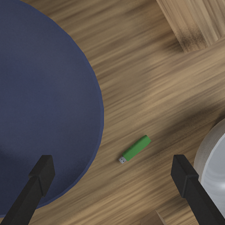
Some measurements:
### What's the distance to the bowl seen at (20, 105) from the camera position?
Close to 143 millimetres.

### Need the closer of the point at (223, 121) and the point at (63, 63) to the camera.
Looks like the point at (63, 63).

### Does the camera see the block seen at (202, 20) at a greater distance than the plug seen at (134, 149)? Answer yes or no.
no

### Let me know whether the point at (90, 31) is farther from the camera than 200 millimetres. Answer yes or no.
no

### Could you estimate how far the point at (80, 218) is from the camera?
Somewhere near 190 millimetres.

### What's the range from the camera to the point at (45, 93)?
Maybe 145 millimetres.

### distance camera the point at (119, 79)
It's about 161 millimetres away.

